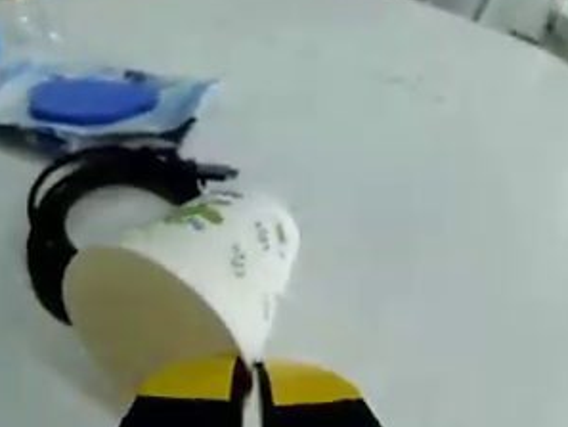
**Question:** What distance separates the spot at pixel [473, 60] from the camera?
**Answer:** ~556 mm

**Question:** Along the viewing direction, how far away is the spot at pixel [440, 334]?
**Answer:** ~191 mm

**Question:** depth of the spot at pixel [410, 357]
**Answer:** ~179 mm

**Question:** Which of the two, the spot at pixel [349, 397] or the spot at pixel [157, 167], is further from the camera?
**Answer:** the spot at pixel [157, 167]

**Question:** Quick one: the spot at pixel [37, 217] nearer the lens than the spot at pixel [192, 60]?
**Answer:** yes

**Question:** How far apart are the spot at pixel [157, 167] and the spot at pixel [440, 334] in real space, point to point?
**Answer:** ~182 mm

